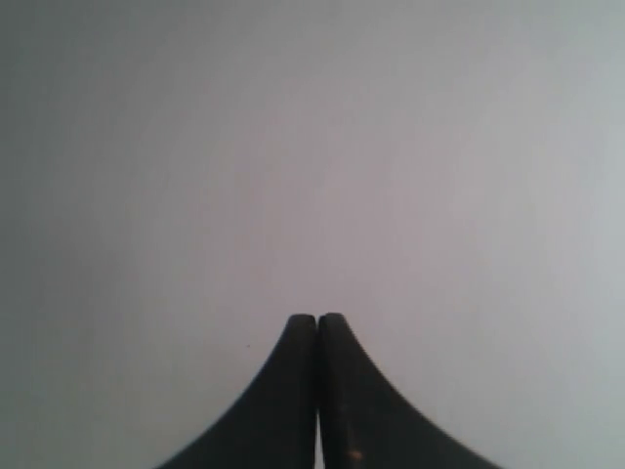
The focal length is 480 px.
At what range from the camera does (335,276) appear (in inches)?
31.07

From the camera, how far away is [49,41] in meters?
0.826

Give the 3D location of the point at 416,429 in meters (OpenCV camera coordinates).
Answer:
(0.015, 0.031, 0.070)

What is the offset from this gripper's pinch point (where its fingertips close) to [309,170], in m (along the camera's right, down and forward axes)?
(-0.005, -0.107, 0.665)

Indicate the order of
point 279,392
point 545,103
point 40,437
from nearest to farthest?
point 279,392, point 545,103, point 40,437

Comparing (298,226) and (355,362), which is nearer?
(355,362)

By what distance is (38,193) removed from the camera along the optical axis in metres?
0.832

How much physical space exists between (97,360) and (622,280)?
33.12 inches

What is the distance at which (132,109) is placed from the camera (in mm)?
815

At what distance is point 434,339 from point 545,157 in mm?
326

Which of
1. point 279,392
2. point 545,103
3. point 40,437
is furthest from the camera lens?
point 40,437

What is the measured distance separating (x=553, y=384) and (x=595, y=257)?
0.681ft

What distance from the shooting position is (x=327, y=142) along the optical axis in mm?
776

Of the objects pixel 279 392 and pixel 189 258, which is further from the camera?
pixel 189 258

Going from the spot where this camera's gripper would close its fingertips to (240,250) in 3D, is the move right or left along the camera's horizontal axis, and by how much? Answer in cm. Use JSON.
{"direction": "left", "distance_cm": 11.9}

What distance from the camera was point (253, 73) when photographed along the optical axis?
0.786m

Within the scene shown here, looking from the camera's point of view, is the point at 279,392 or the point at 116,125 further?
the point at 116,125

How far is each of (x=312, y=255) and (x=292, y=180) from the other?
129 millimetres

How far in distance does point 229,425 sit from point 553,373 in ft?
2.684

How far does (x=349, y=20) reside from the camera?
758mm

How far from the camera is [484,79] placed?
72.6 centimetres

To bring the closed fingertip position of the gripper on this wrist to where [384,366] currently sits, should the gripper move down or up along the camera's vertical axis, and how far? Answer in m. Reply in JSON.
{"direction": "down", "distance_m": 0.207}

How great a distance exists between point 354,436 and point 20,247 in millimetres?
910

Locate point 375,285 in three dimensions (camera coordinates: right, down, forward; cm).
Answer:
(10.5, 11.4, 78.4)

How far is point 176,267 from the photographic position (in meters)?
0.810

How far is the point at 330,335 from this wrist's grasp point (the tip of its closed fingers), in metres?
0.017

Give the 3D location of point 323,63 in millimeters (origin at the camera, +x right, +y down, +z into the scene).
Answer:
(20, -242, 766)
